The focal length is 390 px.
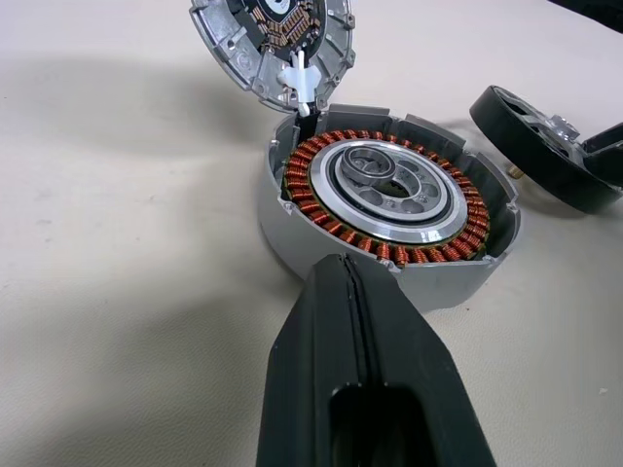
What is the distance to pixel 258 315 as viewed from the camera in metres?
0.12

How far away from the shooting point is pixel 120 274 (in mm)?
119

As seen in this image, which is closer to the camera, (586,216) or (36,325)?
(36,325)

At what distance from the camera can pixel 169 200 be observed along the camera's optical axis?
0.475 feet

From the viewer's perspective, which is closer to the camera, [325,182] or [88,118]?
[325,182]

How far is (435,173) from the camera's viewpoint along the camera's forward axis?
0.503ft

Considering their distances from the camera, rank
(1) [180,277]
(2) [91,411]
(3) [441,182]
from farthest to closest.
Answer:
(3) [441,182] > (1) [180,277] > (2) [91,411]

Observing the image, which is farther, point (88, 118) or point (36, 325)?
point (88, 118)

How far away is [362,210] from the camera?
0.423 ft

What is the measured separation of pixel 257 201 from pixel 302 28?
0.07 meters

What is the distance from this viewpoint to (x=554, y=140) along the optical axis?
0.611ft

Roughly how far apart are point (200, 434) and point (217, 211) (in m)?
0.08

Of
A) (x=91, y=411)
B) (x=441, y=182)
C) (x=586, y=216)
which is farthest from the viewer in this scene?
(x=586, y=216)

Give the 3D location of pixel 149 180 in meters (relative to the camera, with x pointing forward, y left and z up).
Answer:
(0.150, 0.064, 0.022)

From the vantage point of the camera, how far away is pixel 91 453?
87mm

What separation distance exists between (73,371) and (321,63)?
0.14m

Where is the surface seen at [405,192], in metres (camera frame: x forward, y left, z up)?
(0.143, -0.035, 0.017)

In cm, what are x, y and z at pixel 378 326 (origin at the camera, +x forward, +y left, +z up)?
(6.6, -1.1, -1.5)

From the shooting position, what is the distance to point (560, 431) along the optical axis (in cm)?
11.3

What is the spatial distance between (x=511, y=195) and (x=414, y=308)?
104mm

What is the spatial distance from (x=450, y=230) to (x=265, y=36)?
3.82 inches

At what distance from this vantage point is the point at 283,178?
136 millimetres

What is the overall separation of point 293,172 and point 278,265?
1.30 inches
